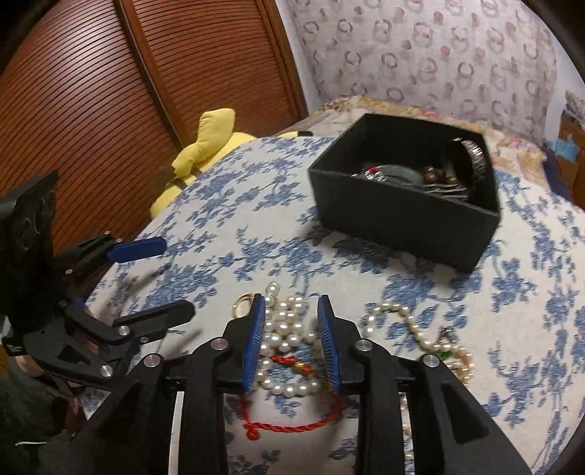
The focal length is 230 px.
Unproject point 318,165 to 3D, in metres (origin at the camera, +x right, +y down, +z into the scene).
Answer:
(0.019, -0.057, 0.152)

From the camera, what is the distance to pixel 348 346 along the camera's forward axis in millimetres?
80

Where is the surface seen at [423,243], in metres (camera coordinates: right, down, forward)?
(0.087, -0.002, 0.131)

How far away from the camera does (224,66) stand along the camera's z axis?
0.704 m

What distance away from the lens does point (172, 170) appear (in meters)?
0.496

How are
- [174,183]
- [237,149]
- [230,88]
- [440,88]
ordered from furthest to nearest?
[440,88], [230,88], [174,183], [237,149]

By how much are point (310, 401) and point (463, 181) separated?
0.227 metres

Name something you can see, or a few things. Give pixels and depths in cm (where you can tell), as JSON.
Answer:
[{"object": "red braided cord", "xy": [293, 426]}, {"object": "black box", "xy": [406, 208], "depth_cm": 12.0}, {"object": "heaped white pearl necklace", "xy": [289, 329]}]

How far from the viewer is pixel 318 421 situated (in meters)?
0.096

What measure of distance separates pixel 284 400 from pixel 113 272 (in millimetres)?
280

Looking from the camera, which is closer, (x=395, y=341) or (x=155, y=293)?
(x=395, y=341)

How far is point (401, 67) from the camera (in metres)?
1.220

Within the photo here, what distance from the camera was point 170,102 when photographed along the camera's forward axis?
23.57 inches

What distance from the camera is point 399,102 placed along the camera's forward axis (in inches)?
58.54

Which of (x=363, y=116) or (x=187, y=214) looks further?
(x=187, y=214)

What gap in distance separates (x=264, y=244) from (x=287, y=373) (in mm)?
109

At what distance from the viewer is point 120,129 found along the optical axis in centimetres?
52.4

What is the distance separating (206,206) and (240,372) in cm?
23.7
